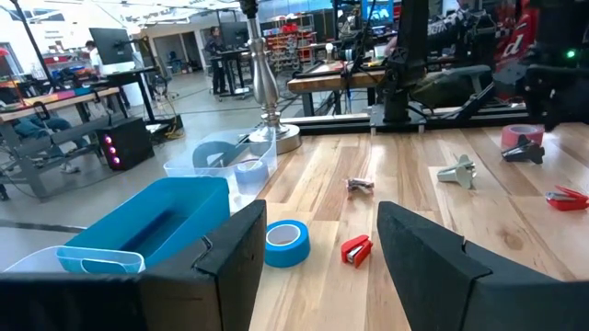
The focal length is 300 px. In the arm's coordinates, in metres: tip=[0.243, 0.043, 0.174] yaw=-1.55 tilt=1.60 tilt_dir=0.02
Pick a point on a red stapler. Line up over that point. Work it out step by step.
Red stapler: pixel (356, 248)
Where the gripper would land: below the image
Error right in the image: about 0.039 m
Error up in the image: about 0.204 m
Image right, in the arm's axes = (cos(yaw), sin(yaw)) = (cos(-1.55), sin(-1.55)) = (0.021, -1.000)
Image up, in the arm's axes = (-sin(yaw), cos(yaw)) = (1.000, 0.021)
Move = error right * image right + error up * image up = 0.039 * (0.021, -1.000) + 0.204 * (1.000, 0.021) = (0.205, -0.035) m
New position = tip + move = (0.243, 0.043) + (0.205, -0.035) = (0.448, 0.008) m
Distance to move = sqrt(0.205^2 + (-0.035)^2) = 0.208 m
Lined up to begin with (within 0.02 m)? 0.208 >= 0.02, so no
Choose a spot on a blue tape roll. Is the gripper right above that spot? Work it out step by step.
Blue tape roll: pixel (286, 241)
Where the gripper would land: below the image
Error right in the image: about -0.044 m
Error up in the image: about 0.226 m
Image right, in the arm's axes = (cos(yaw), sin(yaw)) = (cos(-1.55), sin(-1.55)) = (0.021, -1.000)
Image up, in the arm's axes = (-sin(yaw), cos(yaw)) = (1.000, 0.021)
Move = error right * image right + error up * image up = -0.044 * (0.021, -1.000) + 0.226 * (1.000, 0.021) = (0.225, 0.049) m
New position = tip + move = (0.243, 0.043) + (0.225, 0.049) = (0.468, 0.092) m
Distance to move = sqrt(0.225^2 + 0.049^2) = 0.230 m
Lined up (within 0.02 m)? 0.230 >= 0.02, so no
